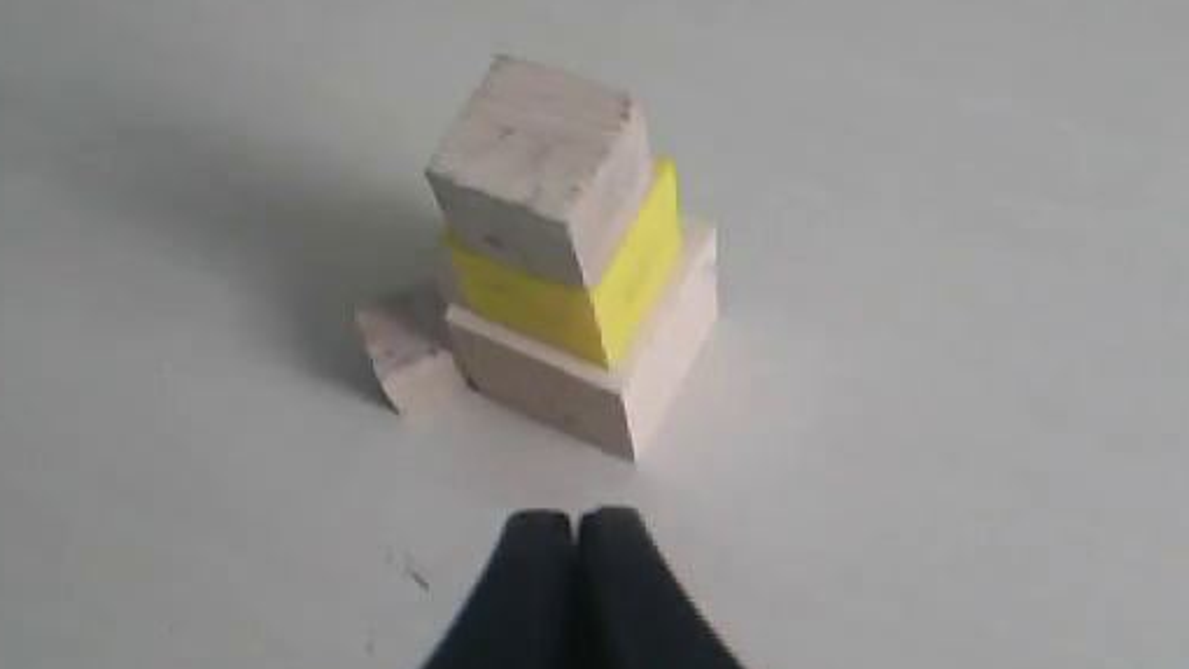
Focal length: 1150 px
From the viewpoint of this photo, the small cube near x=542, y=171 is 0.341 metres away.
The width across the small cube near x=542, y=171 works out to 0.063 metres.
